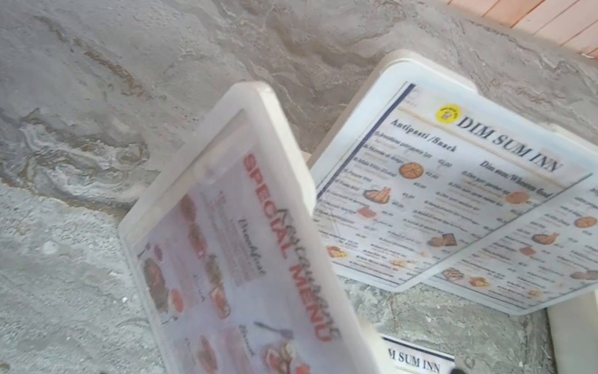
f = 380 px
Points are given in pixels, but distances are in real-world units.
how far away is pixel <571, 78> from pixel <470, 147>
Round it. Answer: about 55 centimetres
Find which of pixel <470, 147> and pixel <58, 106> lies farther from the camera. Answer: pixel <58, 106>
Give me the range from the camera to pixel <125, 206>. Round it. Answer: about 32 centimetres
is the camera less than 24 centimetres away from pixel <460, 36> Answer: no
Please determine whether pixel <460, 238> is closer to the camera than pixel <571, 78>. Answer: yes
